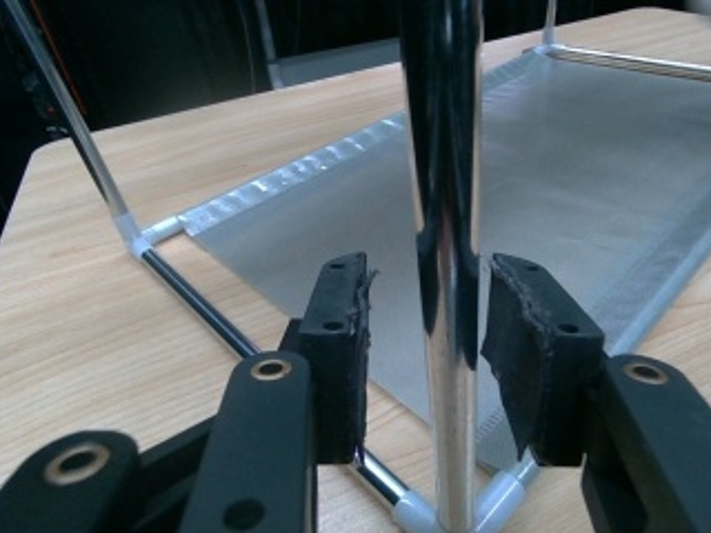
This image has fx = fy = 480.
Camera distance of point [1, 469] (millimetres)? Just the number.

201

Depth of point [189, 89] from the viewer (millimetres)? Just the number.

1570

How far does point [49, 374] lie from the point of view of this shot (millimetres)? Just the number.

241

